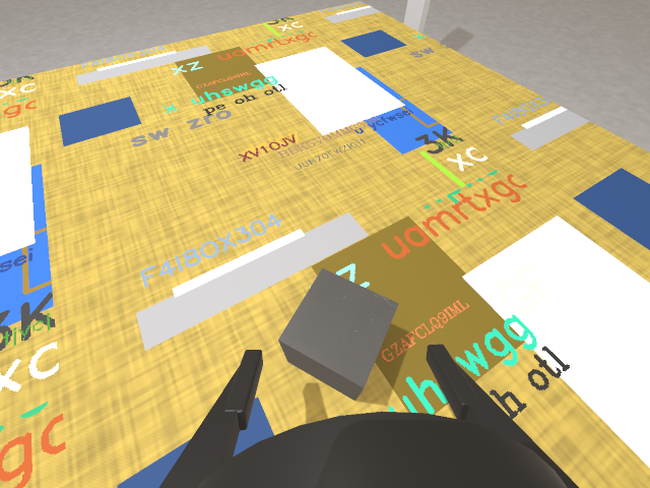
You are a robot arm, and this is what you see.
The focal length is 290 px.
Camera-to-cube at (x=338, y=332) range? Roughly is fine.
14 cm
Camera-to-spot at pixel (x=358, y=408) range? Roughly is fine.
17 cm
Camera-to-spot at pixel (x=605, y=165) range? Roughly is fine.
28 cm
Camera-to-spot at pixel (x=332, y=224) range? Roughly is fine.
24 cm
Camera-to-spot at pixel (x=102, y=250) range? Roughly is fine.
23 cm
